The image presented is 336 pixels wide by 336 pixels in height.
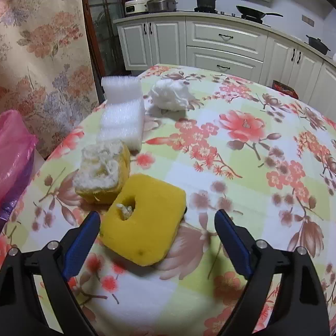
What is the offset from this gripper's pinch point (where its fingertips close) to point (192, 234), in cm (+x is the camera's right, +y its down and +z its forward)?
(3.0, 2.1, 0.3)

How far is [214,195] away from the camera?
152 mm

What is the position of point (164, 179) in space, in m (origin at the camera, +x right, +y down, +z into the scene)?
(-0.004, 0.012, 0.166)

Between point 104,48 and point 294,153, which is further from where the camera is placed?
point 104,48

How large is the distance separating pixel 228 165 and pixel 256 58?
4.883ft

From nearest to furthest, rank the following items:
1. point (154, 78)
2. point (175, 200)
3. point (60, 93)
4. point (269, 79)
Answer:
point (175, 200), point (154, 78), point (60, 93), point (269, 79)

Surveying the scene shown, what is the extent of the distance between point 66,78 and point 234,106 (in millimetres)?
491

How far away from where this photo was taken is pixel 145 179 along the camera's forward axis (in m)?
0.13

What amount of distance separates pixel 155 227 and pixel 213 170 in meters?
0.09

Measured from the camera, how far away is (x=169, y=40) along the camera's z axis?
119.3 cm

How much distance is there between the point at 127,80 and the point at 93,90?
434 mm

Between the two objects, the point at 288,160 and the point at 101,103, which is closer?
the point at 288,160

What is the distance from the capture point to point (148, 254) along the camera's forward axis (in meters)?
0.10

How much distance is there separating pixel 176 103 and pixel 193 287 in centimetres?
21.3

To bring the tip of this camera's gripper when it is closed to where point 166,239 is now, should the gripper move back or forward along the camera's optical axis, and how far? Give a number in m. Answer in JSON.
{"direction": "back", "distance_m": 0.024}

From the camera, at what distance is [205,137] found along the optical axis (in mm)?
198

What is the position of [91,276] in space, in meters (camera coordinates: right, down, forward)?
(-0.069, 0.101, 0.109)

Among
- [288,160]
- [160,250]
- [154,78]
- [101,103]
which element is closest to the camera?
[160,250]

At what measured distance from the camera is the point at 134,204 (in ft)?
0.41

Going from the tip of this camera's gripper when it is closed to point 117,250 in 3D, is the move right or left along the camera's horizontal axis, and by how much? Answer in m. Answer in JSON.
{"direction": "left", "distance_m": 0.029}

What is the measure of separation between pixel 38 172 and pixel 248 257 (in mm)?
267

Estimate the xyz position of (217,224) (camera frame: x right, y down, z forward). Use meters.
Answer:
(0.038, 0.042, 0.110)

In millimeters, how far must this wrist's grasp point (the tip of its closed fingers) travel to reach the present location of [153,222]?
18

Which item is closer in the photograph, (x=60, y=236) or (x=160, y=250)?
(x=160, y=250)

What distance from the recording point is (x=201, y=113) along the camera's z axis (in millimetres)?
228

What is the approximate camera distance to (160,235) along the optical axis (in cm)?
10.6

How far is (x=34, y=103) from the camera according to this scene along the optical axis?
10.99 inches
